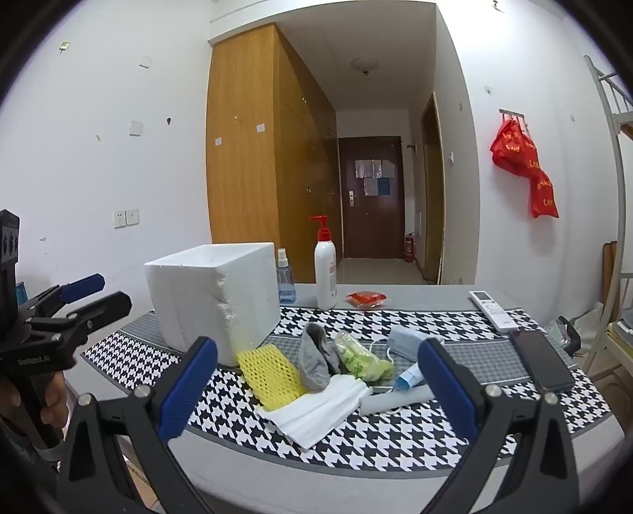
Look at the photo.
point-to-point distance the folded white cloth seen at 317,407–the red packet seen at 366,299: 30.7 centimetres
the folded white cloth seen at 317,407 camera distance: 23.8 centimetres
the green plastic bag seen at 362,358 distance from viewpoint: 29.1 centimetres
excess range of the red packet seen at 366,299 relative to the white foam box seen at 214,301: 20.8 centimetres
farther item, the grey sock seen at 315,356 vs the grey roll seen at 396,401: the grey sock
